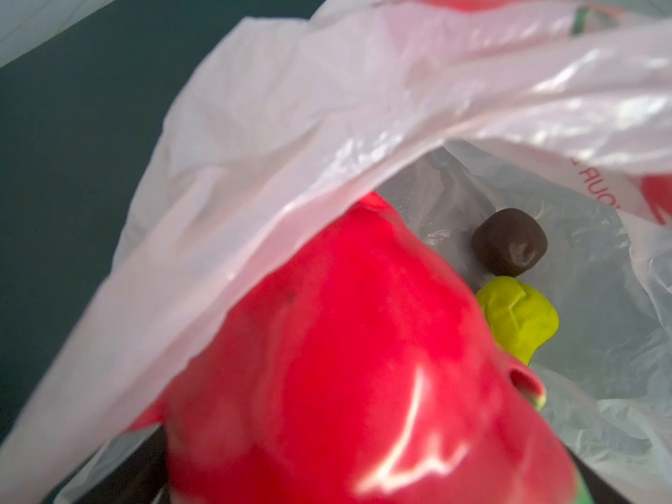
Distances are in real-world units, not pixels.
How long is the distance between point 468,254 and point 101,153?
0.373 meters

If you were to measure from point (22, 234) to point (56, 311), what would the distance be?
0.072 metres

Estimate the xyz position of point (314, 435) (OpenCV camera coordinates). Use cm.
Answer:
(-0.4, 3.7, 6.2)

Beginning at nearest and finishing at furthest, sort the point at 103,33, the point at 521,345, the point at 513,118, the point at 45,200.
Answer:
the point at 513,118
the point at 521,345
the point at 45,200
the point at 103,33

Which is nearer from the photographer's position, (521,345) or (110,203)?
(521,345)

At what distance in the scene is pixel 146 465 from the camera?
0.068 m

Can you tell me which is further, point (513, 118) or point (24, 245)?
point (24, 245)

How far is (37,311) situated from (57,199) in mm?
91

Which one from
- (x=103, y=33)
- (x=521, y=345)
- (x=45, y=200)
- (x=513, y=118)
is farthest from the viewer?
(x=103, y=33)

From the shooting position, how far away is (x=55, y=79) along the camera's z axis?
0.928 feet

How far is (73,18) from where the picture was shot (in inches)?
11.63

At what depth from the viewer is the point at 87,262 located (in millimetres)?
257

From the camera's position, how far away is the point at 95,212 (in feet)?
0.870

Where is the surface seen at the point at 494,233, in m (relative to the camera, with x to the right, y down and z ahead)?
(0.152, -0.017, 0.262)

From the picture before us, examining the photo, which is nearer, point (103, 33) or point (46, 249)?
point (46, 249)

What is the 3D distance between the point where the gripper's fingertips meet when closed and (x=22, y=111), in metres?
0.386

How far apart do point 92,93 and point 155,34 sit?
8.6cm

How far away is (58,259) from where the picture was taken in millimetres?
255

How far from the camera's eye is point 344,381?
2.50 inches

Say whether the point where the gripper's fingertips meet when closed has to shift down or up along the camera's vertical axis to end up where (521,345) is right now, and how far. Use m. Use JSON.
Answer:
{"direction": "down", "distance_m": 0.026}

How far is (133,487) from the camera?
62mm

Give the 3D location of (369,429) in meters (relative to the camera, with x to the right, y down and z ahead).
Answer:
(0.007, 0.035, 0.061)

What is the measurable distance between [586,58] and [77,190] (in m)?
0.356

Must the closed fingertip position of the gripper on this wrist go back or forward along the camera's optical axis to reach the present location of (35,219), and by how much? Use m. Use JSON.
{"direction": "forward", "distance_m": 0.164}

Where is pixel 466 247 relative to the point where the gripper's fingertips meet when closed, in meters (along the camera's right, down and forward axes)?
(0.136, -0.054, 0.199)

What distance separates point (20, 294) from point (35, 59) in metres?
0.214

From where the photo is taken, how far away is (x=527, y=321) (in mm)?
237
